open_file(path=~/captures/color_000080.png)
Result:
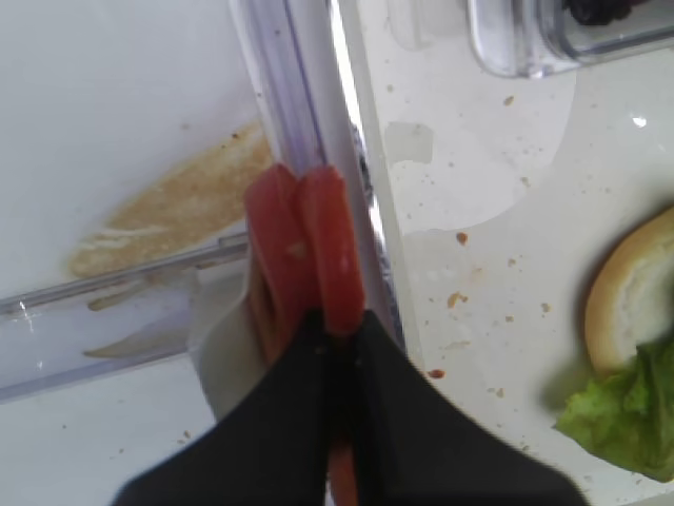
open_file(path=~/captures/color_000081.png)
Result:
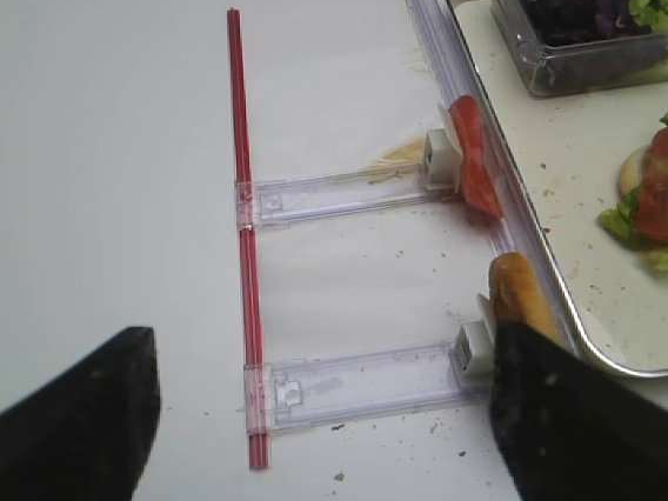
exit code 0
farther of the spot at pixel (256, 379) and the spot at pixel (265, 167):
The spot at pixel (265, 167)
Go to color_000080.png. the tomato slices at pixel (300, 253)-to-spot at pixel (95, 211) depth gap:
1.5 inches
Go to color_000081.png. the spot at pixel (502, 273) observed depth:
11.1 inches
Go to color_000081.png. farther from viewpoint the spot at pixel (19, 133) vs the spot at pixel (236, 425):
The spot at pixel (19, 133)
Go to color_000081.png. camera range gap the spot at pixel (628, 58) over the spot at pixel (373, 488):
4.3 inches
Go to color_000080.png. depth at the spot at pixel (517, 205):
6.7 inches
